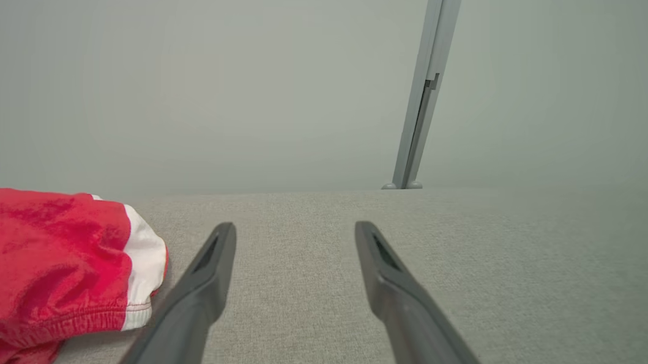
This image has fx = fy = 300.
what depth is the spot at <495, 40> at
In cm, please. Depth: 67.8 cm.
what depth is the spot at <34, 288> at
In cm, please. Depth: 16.3 cm.
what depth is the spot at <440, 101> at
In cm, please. Depth: 72.2 cm.
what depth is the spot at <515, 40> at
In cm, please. Depth: 68.3 cm.
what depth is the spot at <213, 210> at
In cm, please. Depth: 38.0 cm.
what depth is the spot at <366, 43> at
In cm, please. Depth: 63.5 cm.
